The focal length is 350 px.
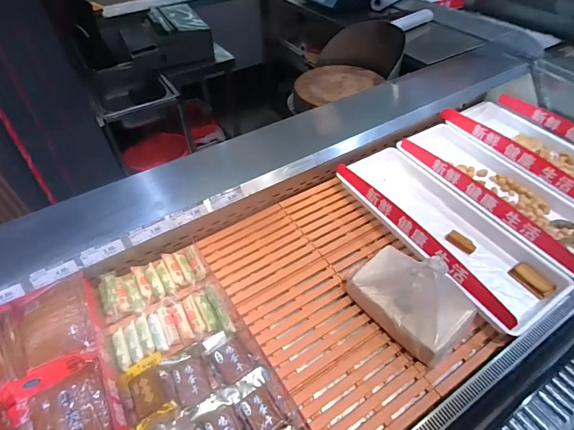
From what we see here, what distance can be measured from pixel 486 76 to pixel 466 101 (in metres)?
0.13

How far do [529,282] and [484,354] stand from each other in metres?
0.31

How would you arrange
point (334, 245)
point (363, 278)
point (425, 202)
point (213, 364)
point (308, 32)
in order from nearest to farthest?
point (213, 364)
point (363, 278)
point (334, 245)
point (425, 202)
point (308, 32)

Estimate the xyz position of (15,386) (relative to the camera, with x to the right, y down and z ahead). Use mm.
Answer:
(-626, 397, 794)

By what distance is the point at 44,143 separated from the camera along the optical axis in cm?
146.2

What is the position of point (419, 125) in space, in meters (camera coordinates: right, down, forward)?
(0.602, -0.408, 1.594)

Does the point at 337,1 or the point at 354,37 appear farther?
the point at 337,1

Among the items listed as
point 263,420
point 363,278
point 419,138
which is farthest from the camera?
point 419,138

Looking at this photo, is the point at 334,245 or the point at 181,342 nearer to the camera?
the point at 181,342

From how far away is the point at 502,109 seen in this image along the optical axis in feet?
5.39

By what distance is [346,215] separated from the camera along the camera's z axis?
130.8 centimetres

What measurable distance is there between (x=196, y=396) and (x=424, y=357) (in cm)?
59.4

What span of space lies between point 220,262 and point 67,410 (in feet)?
1.78

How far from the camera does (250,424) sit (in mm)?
807

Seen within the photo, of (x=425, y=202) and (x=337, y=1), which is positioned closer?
(x=425, y=202)

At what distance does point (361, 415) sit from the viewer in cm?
88.9

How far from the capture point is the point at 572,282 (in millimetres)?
1046

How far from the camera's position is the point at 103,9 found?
2119mm

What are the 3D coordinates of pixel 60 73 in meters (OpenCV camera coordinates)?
(-0.937, -0.586, 1.442)

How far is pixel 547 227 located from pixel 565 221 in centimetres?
5.9

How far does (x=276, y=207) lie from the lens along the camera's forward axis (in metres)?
1.31

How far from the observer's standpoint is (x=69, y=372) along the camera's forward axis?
2.701 ft

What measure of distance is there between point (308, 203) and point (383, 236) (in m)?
0.31
